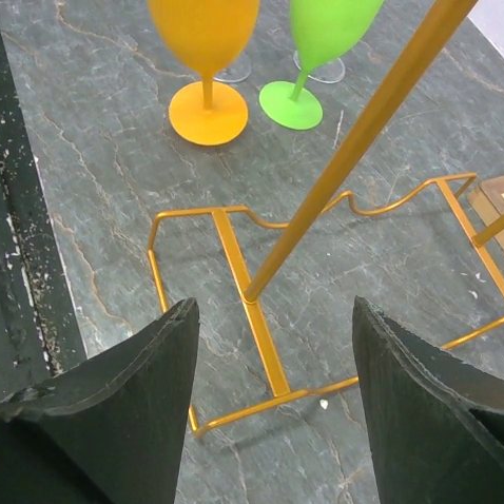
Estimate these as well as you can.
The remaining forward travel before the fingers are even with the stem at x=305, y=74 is three hundred fifty-four millimetres.
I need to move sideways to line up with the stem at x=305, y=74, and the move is twenty-seven millimetres right.
